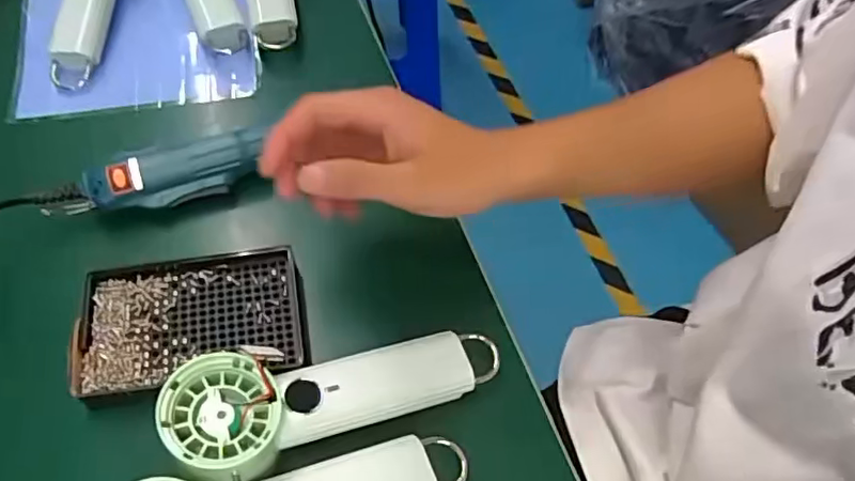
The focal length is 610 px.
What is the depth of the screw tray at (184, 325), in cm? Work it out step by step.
Edge pixels: (71, 340), (305, 310)
True size ≈ 15.3 cm
Size in the image = √((305 - 71)² + (340 - 310)²) = 236 px
Distance from the camera = focal length · true size / size in the image = 610 · 15.3 / 236 = 39.5 cm
